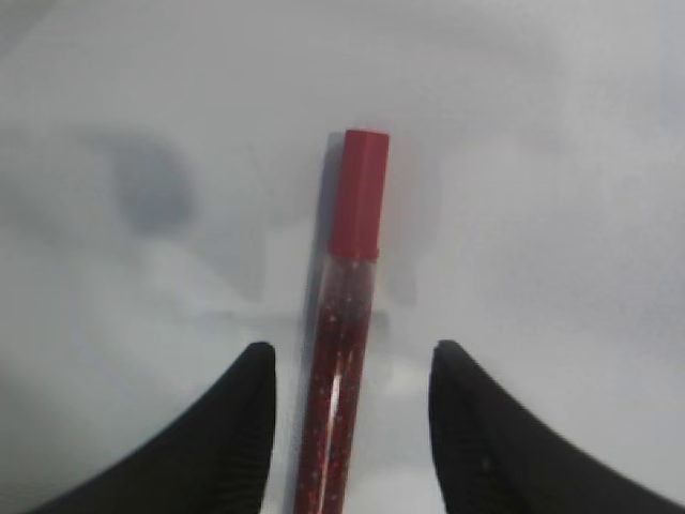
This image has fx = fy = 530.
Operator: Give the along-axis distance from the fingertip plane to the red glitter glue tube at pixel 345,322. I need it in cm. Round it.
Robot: 2 cm.
